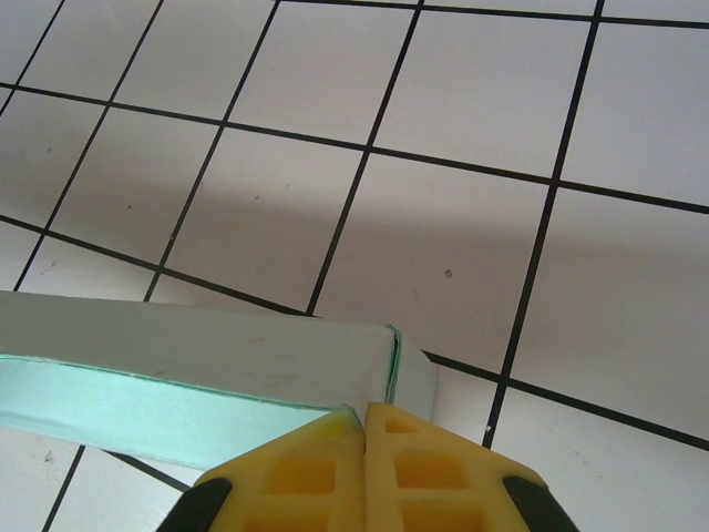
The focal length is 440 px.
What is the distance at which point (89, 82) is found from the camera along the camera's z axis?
12.66 inches

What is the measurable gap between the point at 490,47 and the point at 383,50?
0.204 feet

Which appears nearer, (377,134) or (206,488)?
(206,488)

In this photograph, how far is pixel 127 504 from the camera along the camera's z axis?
222 mm

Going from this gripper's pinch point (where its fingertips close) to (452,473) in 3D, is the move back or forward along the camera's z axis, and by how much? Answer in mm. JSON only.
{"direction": "back", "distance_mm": 24}

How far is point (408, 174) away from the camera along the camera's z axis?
9.31 inches

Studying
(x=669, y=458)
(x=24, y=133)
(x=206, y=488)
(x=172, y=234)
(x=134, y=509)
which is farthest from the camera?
(x=24, y=133)

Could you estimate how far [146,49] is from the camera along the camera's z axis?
0.316 m

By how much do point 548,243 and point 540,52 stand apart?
111 millimetres

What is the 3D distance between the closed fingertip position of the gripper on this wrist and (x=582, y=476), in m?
0.135

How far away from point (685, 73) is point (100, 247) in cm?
34.1

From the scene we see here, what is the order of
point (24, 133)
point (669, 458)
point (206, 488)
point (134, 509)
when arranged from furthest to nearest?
point (24, 133) → point (134, 509) → point (669, 458) → point (206, 488)

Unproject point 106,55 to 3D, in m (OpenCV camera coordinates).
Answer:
(-0.186, -0.161, 0.325)

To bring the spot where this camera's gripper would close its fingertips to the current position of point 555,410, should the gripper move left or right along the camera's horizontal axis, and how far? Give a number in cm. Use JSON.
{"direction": "right", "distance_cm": 8.5}

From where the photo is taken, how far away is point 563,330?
7.71 inches

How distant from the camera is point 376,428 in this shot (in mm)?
79

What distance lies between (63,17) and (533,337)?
1.388ft

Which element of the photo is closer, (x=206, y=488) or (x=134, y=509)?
(x=206, y=488)

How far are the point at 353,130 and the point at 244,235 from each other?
8.8 cm

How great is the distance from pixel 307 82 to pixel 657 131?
19.3 cm

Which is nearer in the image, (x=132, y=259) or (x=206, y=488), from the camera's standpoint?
(x=206, y=488)

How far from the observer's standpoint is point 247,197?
0.845ft

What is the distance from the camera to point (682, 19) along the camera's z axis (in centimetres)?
22.3

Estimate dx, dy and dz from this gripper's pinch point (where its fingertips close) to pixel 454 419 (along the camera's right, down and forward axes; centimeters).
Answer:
(4.3, 3.3, 10.4)

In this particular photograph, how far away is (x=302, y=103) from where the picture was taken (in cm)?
26.7

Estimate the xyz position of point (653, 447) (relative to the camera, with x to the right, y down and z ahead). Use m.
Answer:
(0.121, 0.071, 0.175)

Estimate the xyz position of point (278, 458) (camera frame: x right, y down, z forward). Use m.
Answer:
(-0.012, 0.030, 0.070)
